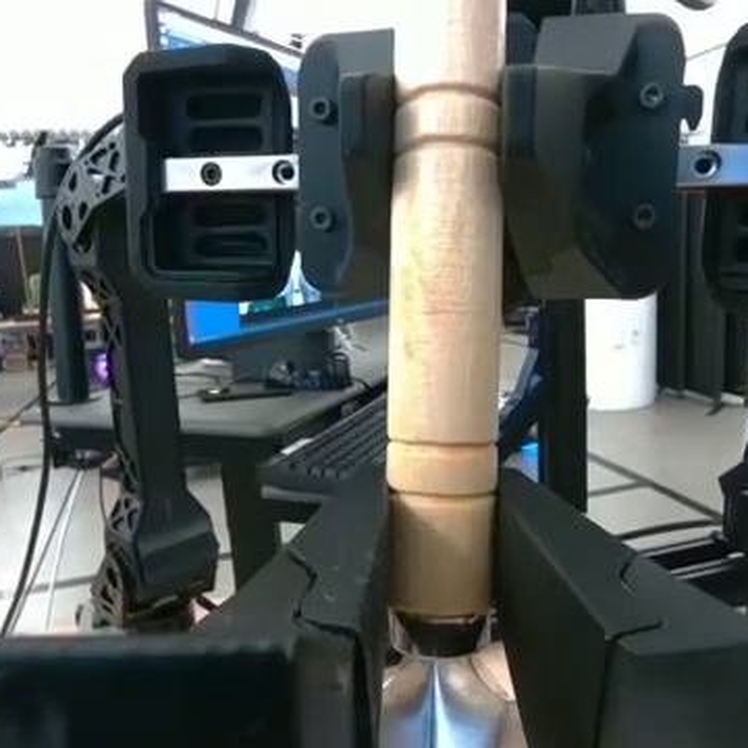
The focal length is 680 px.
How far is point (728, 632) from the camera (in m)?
0.058
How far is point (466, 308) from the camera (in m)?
0.092
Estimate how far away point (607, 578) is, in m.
0.069
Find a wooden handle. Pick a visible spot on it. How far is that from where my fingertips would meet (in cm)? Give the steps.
Where the fingertips would meet: pixel (440, 497), depth ≈ 11.0 cm
Wooden handle: pixel (439, 208), depth ≈ 9.2 cm
Ahead = object depth - fingertip depth = 9.2 - 11.0 = -1.8 cm
Right of the fingertips ≈ -0.2 cm
Down from the fingertips ≈ -4.3 cm
Distance = √(ahead² + right² + down²) = √((-1.8)² + (-0.2)² + (-4.3)²) = 4.7 cm
